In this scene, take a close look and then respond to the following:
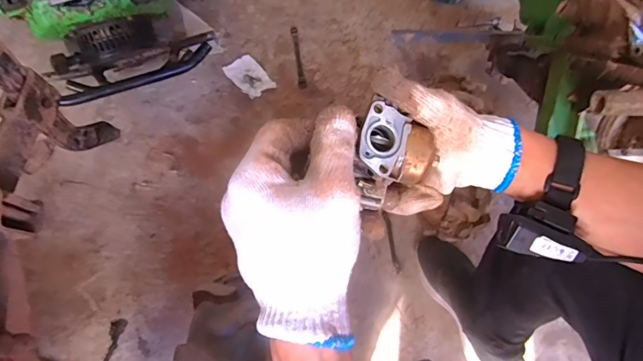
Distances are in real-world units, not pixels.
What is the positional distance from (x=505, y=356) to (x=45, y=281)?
0.862m

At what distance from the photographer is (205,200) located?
896 mm

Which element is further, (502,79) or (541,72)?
(502,79)

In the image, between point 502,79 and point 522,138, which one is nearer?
point 522,138

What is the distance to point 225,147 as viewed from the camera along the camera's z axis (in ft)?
3.127

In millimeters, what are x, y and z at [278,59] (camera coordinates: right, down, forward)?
(-115, -324, 1100)

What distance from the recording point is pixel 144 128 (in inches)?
38.01

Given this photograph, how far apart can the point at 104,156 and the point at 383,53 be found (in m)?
0.740

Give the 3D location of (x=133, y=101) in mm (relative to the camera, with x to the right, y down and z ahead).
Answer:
(-458, -194, 1000)

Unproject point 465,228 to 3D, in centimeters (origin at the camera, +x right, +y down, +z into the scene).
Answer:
(25.1, 8.4, 71.4)

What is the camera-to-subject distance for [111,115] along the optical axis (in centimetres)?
97.4

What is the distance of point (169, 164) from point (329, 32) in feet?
1.855

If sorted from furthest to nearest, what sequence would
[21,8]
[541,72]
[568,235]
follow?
1. [541,72]
2. [21,8]
3. [568,235]

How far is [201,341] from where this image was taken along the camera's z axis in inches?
18.02

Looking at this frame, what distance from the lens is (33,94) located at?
0.517 meters

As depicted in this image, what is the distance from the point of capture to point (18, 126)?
1.670 feet

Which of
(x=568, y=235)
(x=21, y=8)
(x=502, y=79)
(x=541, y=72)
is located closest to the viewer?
(x=568, y=235)

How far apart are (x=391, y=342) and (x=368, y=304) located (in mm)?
83

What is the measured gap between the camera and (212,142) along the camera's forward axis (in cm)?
96.0

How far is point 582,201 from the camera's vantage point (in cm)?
35.1

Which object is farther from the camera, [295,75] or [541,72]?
[295,75]

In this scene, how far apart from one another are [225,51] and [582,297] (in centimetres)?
97.5

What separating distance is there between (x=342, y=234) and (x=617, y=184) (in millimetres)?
260
